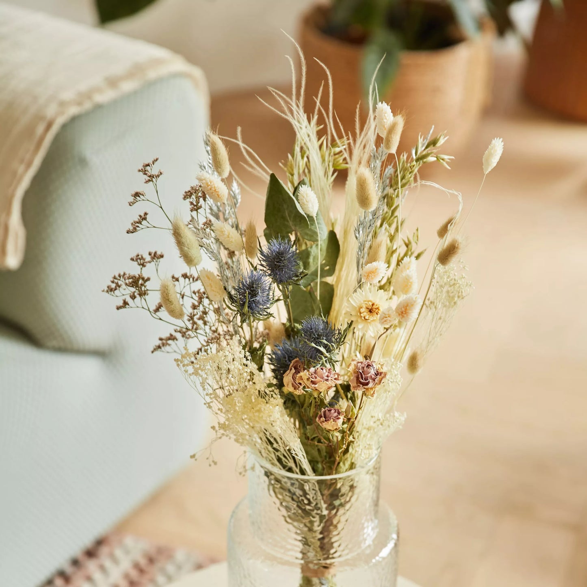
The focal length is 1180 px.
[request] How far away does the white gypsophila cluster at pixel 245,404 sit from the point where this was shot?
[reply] 903 millimeters
